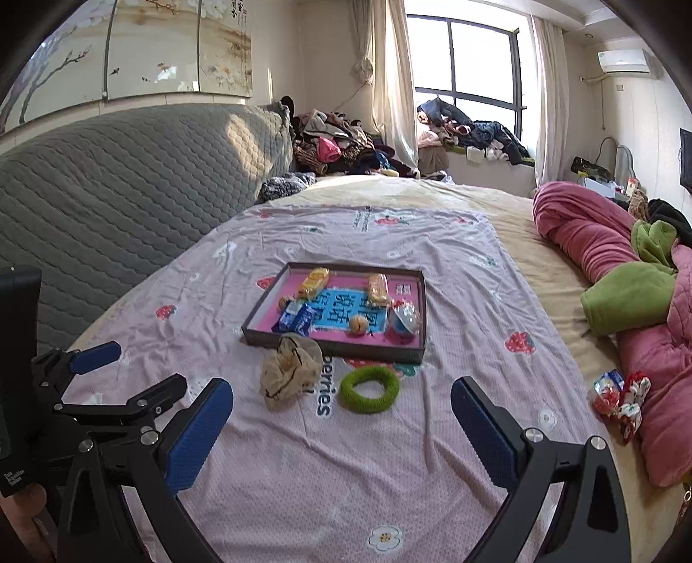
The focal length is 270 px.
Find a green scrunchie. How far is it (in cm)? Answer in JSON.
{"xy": [354, 401], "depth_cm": 31.3}
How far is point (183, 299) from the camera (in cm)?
54.0
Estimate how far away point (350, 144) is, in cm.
178.2
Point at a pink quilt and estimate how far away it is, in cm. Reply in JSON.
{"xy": [313, 480], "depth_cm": 24.1}
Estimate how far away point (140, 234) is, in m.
0.637
